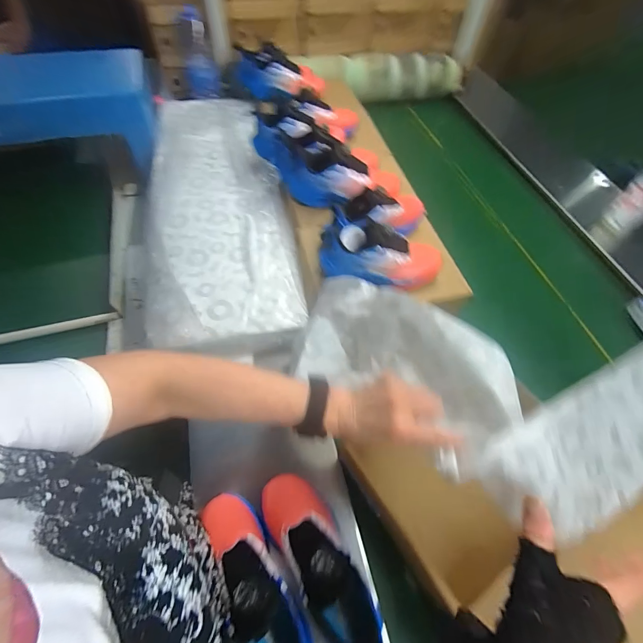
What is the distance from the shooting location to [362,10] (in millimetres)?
1126

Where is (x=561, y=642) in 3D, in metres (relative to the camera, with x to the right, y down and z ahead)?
(0.156, 0.208, 0.221)

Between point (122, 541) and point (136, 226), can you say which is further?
point (136, 226)

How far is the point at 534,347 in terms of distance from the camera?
1.053 metres

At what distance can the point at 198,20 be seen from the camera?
1017 mm

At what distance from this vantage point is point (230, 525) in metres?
0.454

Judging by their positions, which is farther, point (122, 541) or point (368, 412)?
point (368, 412)

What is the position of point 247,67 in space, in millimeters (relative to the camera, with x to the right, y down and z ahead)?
(-222, -763, 1022)

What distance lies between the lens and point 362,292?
1.831 feet

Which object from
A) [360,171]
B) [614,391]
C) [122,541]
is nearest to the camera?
[122,541]

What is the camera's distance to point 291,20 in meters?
1.115

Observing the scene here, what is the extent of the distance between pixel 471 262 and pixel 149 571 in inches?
44.96

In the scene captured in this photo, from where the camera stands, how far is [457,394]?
0.416m

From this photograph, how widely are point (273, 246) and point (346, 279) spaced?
21.5cm

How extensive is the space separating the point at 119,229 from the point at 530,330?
4.041 ft

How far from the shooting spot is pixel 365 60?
3.881ft

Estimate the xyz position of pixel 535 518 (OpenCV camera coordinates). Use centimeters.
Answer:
(16.2, 15.0, 25.8)

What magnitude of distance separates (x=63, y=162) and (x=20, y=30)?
55.3 centimetres

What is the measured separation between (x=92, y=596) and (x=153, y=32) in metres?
1.363

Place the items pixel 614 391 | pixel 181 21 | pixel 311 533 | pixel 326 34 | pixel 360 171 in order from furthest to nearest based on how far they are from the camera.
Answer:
pixel 326 34
pixel 181 21
pixel 360 171
pixel 311 533
pixel 614 391

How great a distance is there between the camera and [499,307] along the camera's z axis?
1114 millimetres

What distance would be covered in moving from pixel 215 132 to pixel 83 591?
106.1cm

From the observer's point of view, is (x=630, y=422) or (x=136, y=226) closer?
(x=630, y=422)
